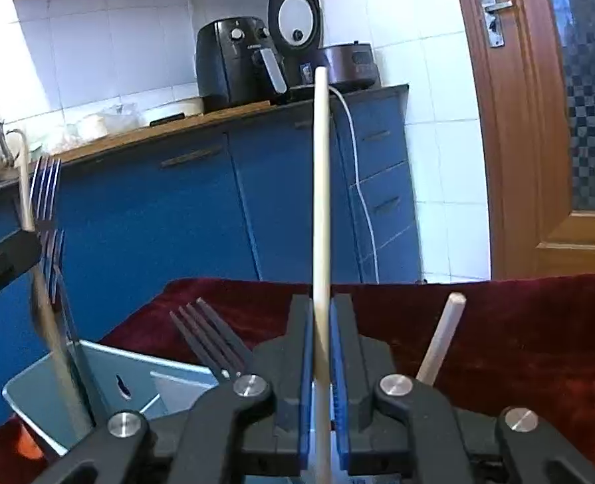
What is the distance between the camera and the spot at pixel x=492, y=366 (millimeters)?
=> That's 261 millimeters.
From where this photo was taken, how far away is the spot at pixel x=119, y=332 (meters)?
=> Depth: 0.421 meters.
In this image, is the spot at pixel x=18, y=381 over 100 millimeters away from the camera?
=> yep
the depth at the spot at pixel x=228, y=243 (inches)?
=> The camera is 35.1 inches from the spot at pixel x=228, y=243.
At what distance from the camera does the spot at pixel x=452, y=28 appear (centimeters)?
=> Depth: 113.0 centimeters.
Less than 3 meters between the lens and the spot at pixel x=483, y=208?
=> yep
